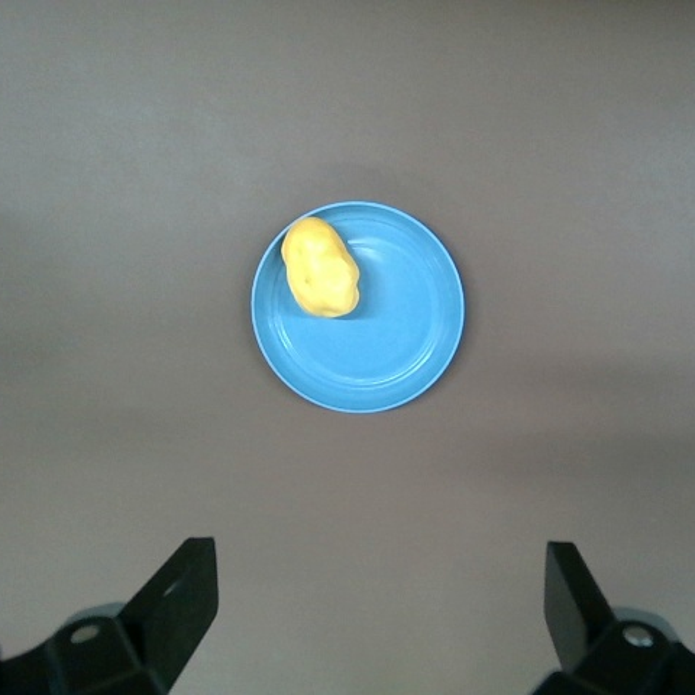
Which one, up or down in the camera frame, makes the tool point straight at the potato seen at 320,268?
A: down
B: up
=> B: up
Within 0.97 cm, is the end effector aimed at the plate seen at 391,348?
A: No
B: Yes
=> A: No
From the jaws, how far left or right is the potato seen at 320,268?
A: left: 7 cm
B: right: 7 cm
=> A: left: 7 cm
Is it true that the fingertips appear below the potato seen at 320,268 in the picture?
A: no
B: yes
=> B: yes
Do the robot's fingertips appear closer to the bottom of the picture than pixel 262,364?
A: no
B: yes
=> B: yes
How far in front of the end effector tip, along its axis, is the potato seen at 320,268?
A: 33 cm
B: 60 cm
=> A: 33 cm
